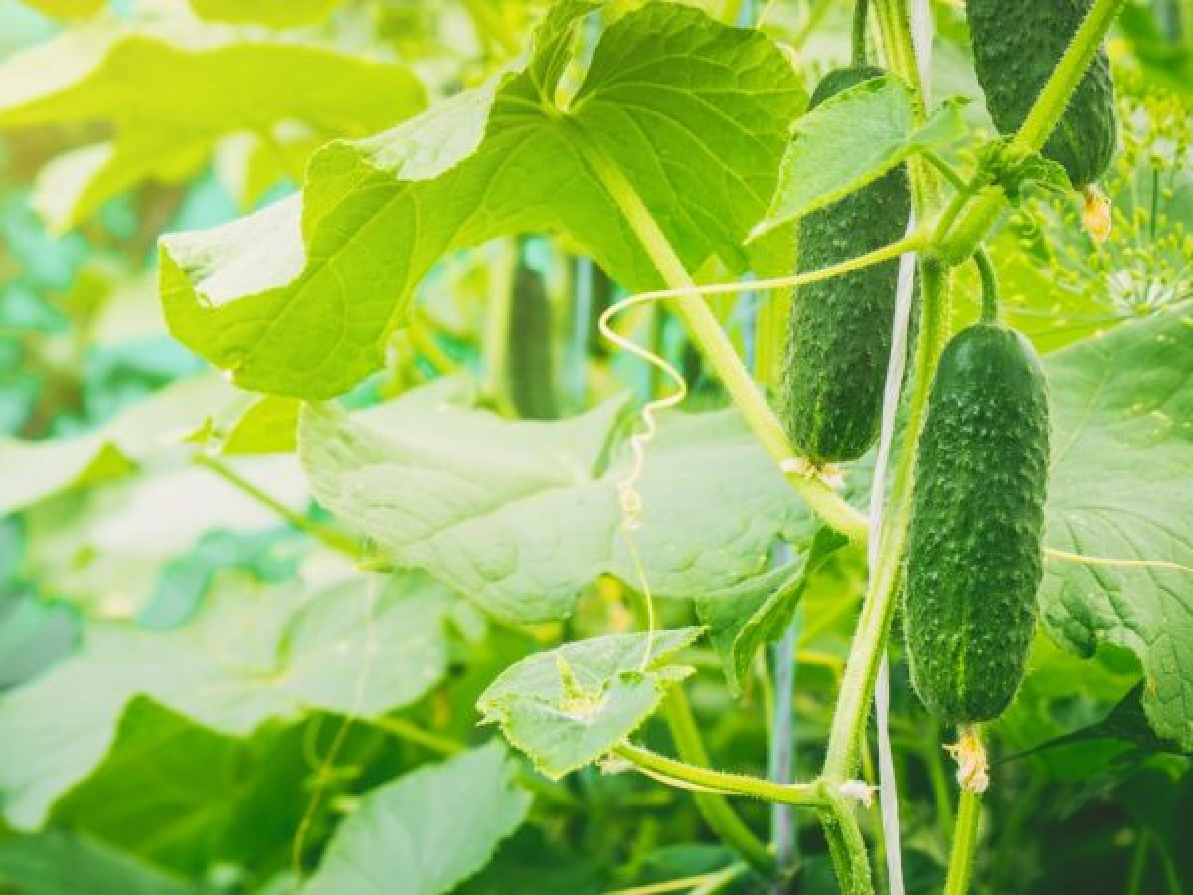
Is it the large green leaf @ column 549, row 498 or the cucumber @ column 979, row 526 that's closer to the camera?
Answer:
That would be the cucumber.
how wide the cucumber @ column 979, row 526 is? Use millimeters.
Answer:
The cucumber @ column 979, row 526: about 32 millimetres.
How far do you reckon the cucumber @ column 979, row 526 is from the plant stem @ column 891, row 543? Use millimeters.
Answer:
About 49 millimetres.
